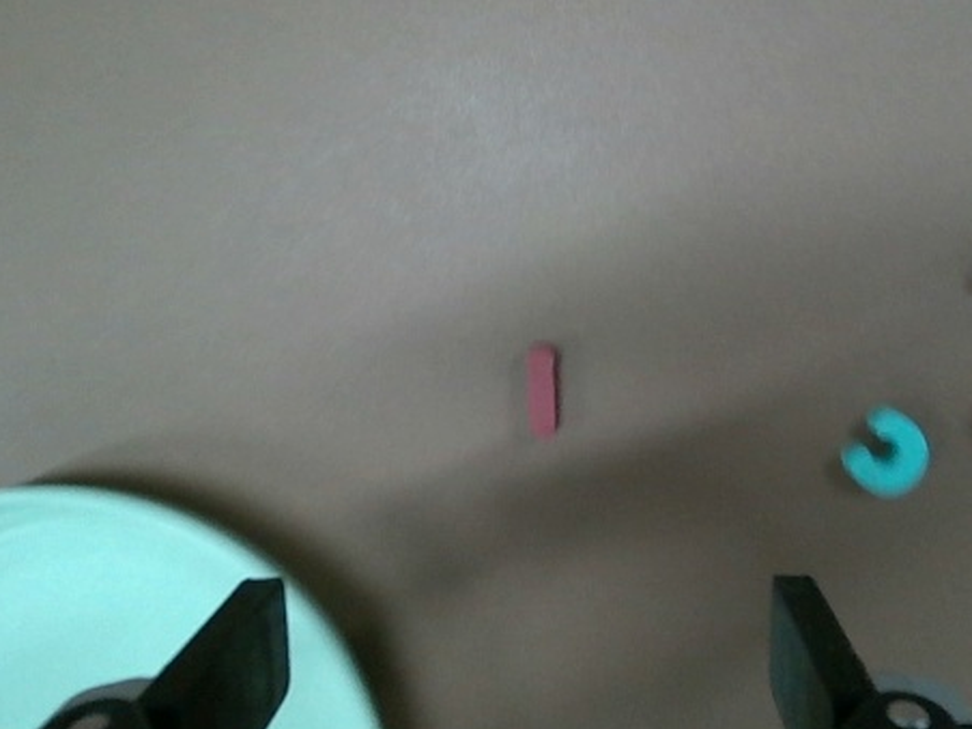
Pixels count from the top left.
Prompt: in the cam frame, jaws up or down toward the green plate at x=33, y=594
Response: down

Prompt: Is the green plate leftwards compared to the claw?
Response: yep

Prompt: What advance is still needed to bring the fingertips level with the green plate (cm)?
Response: 9.3

